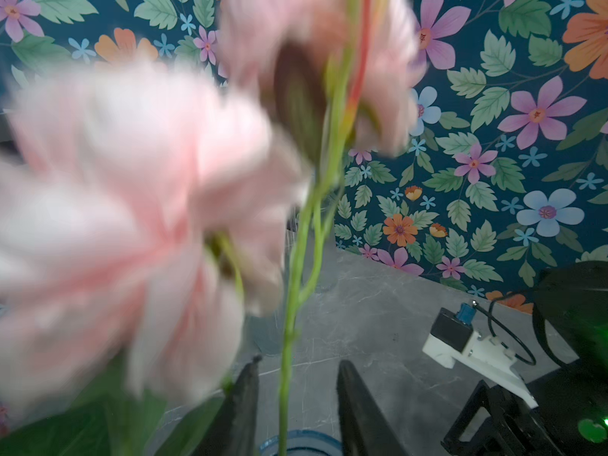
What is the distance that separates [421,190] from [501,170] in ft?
0.494

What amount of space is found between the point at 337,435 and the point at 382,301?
26.6 centimetres

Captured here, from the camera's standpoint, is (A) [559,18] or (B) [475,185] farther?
(B) [475,185]

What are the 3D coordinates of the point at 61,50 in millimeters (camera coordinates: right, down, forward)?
(-359, -246, 370)

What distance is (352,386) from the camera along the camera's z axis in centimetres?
7.3

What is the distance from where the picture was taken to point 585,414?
19.8cm

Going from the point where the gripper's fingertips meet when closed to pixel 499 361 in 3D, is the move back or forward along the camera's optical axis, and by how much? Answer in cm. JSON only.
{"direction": "forward", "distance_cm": 14.7}

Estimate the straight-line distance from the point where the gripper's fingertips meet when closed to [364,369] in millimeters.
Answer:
394

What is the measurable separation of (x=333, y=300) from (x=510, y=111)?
465 millimetres

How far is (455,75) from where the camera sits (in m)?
0.472

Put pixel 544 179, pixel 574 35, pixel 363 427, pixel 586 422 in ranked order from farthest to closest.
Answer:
pixel 544 179, pixel 574 35, pixel 586 422, pixel 363 427

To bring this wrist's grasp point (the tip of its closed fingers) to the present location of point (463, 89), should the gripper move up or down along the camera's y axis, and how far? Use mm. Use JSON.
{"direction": "up", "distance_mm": 290}

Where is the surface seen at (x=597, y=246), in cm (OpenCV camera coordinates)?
(51.3, 3.1, 45.2)

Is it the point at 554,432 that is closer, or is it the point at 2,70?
the point at 554,432

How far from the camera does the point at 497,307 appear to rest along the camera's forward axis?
524 mm

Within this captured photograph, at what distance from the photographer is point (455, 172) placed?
0.539 meters

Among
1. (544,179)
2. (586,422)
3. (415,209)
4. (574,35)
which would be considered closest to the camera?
(586,422)

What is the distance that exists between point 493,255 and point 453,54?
0.387 meters

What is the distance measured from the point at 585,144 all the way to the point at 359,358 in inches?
19.26

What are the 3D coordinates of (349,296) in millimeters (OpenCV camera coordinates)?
(101, 145, 575)

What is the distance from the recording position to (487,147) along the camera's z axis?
48.9 centimetres

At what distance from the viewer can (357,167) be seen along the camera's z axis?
2.199 feet

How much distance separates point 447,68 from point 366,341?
49.7cm

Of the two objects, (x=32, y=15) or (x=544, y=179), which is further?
(x=544, y=179)

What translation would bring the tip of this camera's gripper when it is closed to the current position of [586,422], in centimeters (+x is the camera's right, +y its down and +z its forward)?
(21.9, 8.7, 10.2)

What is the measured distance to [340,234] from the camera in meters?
0.795

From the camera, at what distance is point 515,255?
0.534 metres
